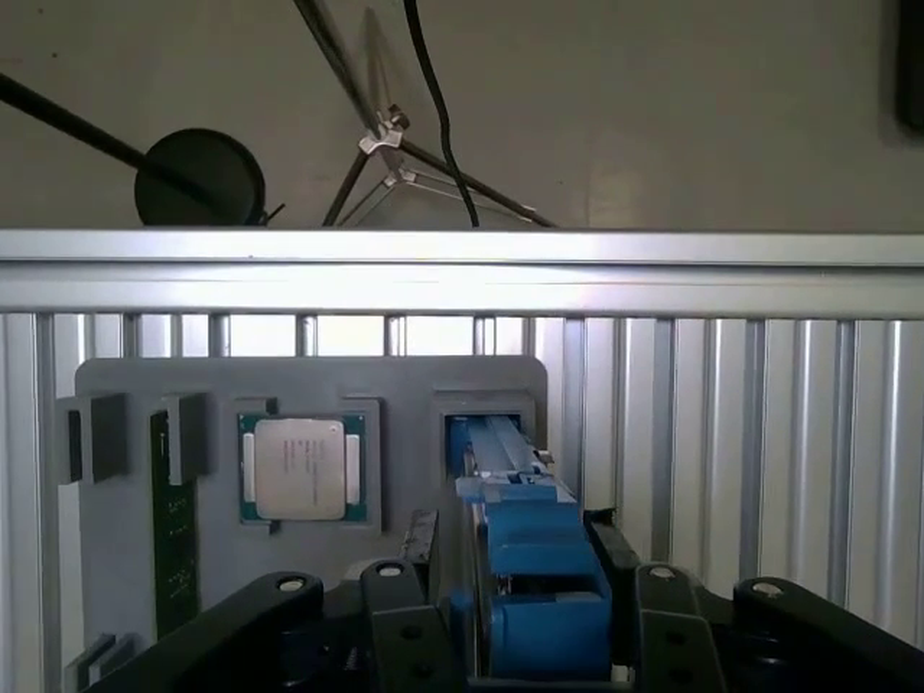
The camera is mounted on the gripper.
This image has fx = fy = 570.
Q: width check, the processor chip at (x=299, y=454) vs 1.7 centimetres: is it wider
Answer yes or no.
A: Yes
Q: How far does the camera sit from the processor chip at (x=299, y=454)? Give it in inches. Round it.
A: ~9 inches
